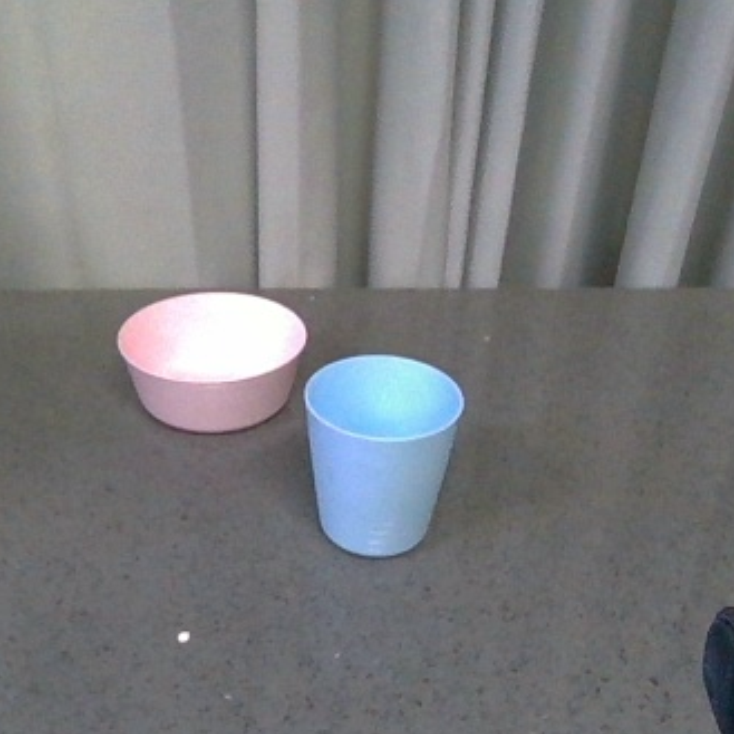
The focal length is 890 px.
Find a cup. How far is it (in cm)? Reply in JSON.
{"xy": [382, 413], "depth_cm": 47.9}
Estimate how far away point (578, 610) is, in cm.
42.7
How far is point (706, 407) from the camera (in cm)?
58.7
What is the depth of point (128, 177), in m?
0.692
